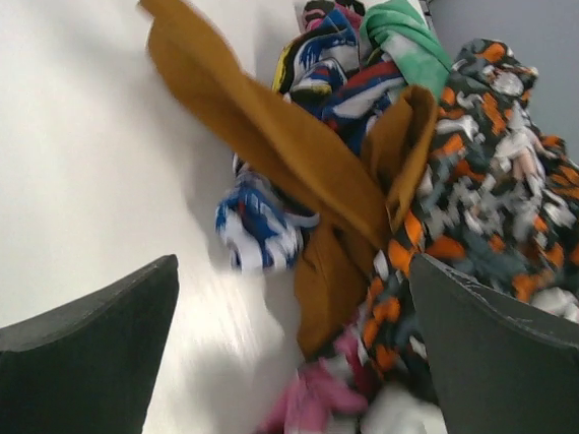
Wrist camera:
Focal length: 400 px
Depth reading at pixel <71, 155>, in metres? 0.331
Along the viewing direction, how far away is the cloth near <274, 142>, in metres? 0.301
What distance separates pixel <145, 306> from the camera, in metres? 0.118
